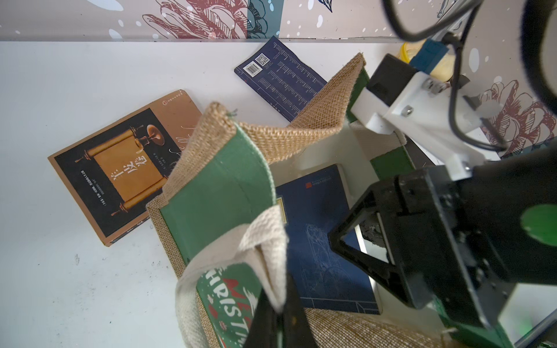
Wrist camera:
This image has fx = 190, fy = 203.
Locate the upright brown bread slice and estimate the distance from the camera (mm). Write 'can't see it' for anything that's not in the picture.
can't see it

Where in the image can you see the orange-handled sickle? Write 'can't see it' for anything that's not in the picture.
can't see it

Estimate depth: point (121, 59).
376mm

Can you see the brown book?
yep

